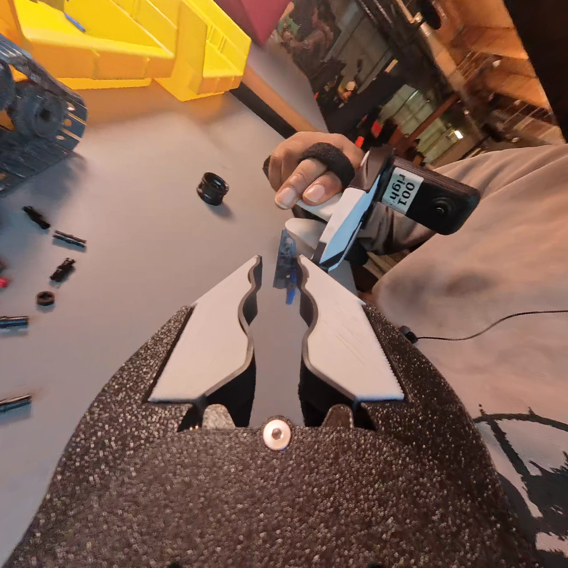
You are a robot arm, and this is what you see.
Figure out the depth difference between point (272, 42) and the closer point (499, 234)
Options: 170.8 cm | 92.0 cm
92.0 cm

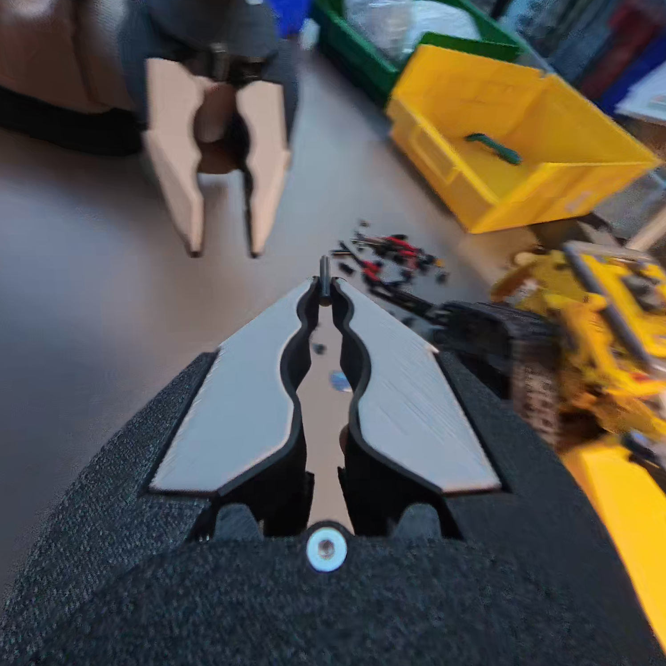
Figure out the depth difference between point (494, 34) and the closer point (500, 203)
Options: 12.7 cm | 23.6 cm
23.6 cm

